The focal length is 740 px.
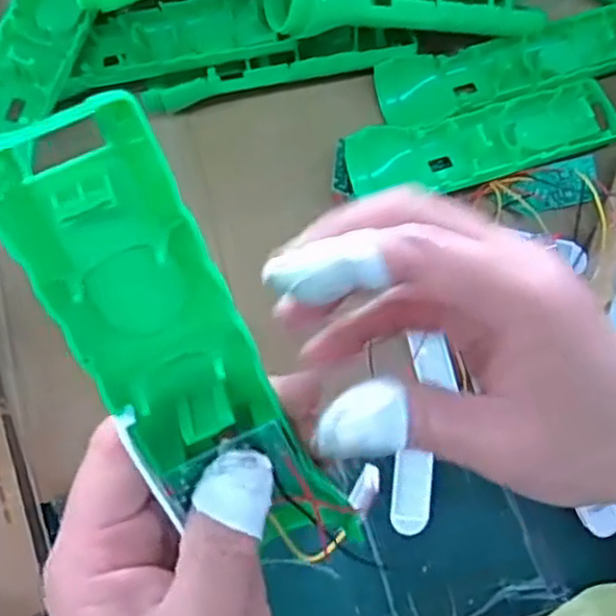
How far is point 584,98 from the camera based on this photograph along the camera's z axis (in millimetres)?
414

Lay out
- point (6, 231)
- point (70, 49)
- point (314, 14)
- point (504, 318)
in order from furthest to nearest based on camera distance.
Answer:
point (70, 49), point (314, 14), point (504, 318), point (6, 231)

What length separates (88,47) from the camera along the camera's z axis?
0.436m

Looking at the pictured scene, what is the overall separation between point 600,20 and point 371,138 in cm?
16.6

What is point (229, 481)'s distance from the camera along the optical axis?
20.7 cm

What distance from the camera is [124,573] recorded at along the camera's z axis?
0.713 ft

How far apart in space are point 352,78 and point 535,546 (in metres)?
0.283

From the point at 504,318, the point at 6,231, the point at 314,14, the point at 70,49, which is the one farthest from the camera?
the point at 70,49

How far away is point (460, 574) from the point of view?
1.296 ft

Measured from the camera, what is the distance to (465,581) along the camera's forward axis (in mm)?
395

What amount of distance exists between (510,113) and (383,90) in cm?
7.7

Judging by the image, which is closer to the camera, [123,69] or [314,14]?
[314,14]

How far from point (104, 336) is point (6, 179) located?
0.151 feet

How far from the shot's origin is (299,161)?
17.03 inches

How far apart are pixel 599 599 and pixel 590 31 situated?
0.317 meters

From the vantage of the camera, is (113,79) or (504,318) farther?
(113,79)

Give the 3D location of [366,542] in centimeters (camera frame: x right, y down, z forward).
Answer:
(3.2, 12.4, 39.9)

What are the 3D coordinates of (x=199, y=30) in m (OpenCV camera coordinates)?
(-0.062, -0.161, 0.423)

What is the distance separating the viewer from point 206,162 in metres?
0.442

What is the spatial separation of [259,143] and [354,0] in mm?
105

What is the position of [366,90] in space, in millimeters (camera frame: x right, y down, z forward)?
(36, -131, 433)

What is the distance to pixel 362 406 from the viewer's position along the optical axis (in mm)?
202

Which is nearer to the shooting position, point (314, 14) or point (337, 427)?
point (337, 427)
